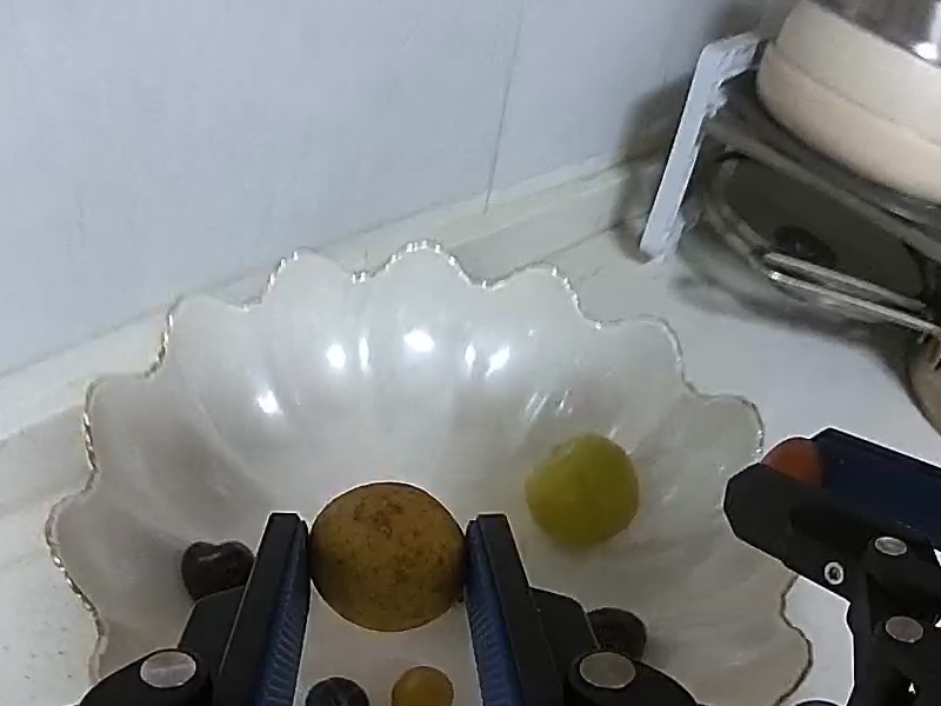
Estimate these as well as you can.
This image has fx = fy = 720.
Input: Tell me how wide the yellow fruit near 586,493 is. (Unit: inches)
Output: 1.9 inches
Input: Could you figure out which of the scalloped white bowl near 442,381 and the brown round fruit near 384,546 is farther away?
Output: the scalloped white bowl
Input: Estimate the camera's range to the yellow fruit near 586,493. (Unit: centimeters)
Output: 28.4 centimeters
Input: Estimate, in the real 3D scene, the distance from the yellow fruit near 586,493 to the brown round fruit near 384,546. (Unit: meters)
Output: 0.193 meters
